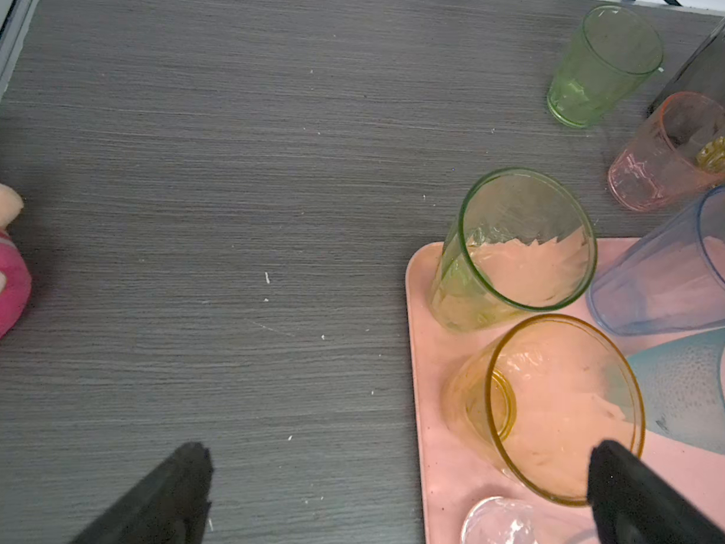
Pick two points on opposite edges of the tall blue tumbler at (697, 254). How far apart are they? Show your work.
Actual span ≈ 7.9 cm
Endpoints: (689, 205), (709, 327)
Span in the image = sqrt((709 - 689)^2 + (327 - 205)^2) = 124 px
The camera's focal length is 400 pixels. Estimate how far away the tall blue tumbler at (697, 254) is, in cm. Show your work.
Distance = focal length * actual span / span in the image = 400 * 7.9 / 124 = 25.5 cm
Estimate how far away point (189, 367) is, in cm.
30.6
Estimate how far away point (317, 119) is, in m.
0.407
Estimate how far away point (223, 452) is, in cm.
28.9
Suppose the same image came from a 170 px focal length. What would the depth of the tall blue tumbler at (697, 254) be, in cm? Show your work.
Distance = focal length * actual span / span in the image = 170 * 7.9 / 124 = 10.8 cm
